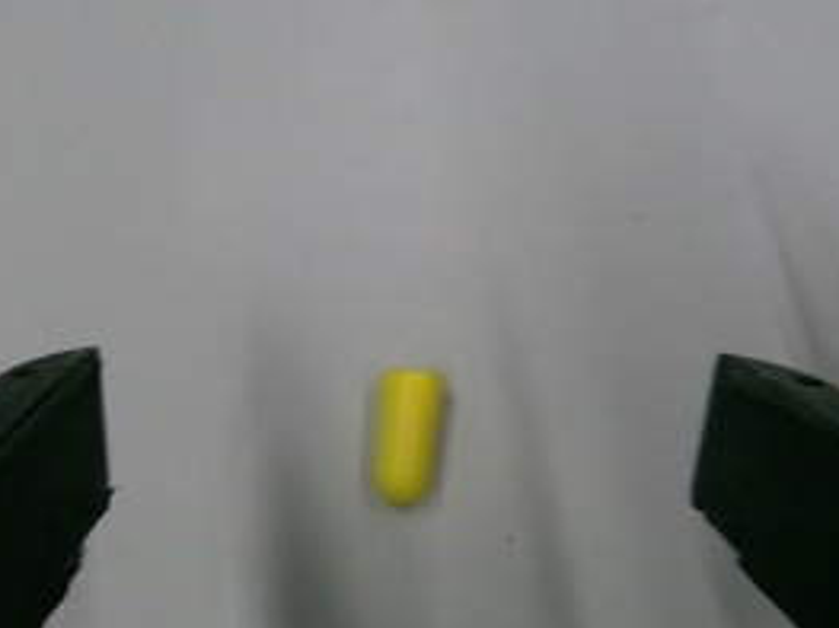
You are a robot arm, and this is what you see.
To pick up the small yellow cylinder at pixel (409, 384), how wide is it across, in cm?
1.1
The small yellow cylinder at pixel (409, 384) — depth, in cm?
13.0
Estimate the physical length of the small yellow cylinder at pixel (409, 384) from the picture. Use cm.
2.5
